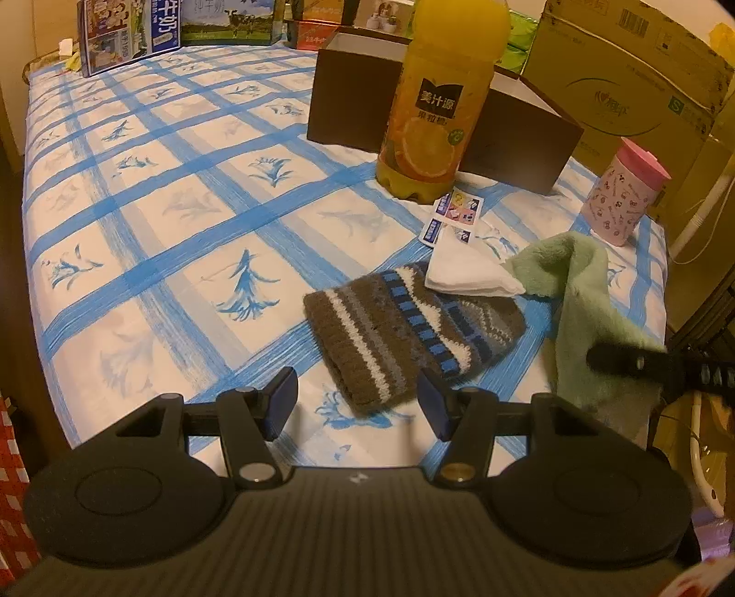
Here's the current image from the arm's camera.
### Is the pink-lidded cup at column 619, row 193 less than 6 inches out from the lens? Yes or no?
No.

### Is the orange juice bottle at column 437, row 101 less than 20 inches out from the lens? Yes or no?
Yes.

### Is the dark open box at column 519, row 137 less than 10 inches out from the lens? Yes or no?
No.

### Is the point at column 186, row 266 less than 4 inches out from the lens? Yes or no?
No.

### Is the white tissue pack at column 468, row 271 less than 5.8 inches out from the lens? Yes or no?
No.

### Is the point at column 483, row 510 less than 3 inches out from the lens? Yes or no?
Yes.

